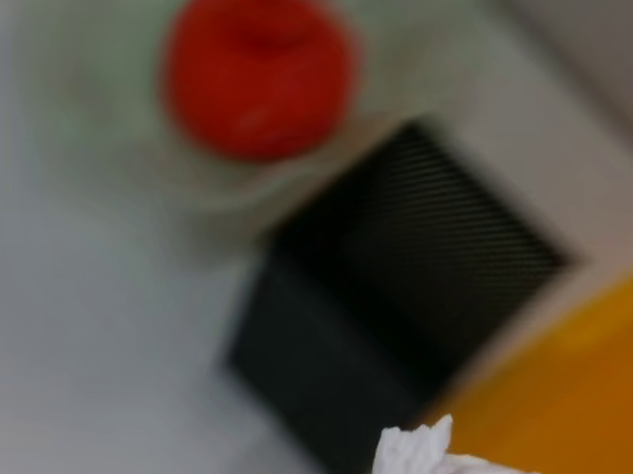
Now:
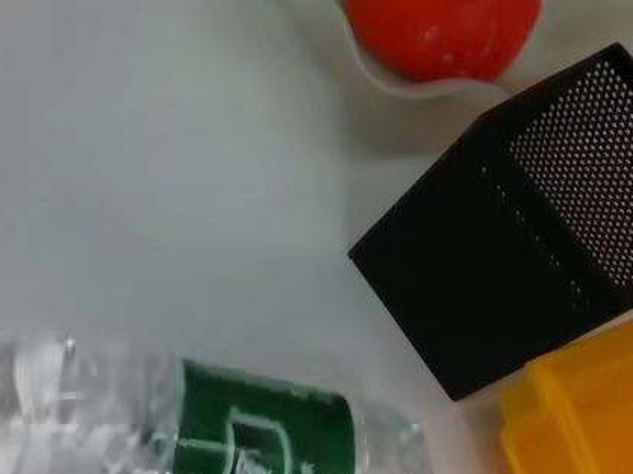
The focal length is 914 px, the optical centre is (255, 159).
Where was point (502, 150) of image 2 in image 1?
[314, 275]
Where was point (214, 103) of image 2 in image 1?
[61, 265]
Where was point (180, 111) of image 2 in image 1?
[29, 287]
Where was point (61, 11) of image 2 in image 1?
out of view
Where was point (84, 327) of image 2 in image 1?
out of view
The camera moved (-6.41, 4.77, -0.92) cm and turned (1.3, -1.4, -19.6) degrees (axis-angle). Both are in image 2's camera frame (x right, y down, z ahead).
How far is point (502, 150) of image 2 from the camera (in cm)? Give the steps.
Same point in image 1: (314, 275)
Lens distortion: small
Corrected for the turn = (314, 275) rotated by (-1.3, 1.4, 19.6) degrees = (290, 313)
Disparity in x = 290 − 502 = -212 px
Pixels from centre = 290 − 255 = 35 px
Depth = (focal length × move right − pixels from centre × move ahead) / disparity = (914 × (-6.41) − 35 × (-0.92)) / (-212) = (-5858.74 − (-32.2)) / (-212) = -5826.54 / (-212) = 27.5 cm
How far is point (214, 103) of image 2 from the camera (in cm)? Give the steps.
Same point in image 1: (61, 265)
Lens distortion: small
Corrected for the turn = (61, 265) rotated by (-1.3, 1.4, 19.6) degrees = (56, 218)
Disparity in x = 56 − 214 = -158 px
Pixels from centre = 56 − 255 = -199 px
Depth = (focal length × move right − pixels from centre × move ahead) / disparity = (914 × (-6.41) − (-199) × (-0.92)) / (-158) = (-5858.74 − 183.08) / (-158) = -6041.82 / (-158) = 38.2 cm
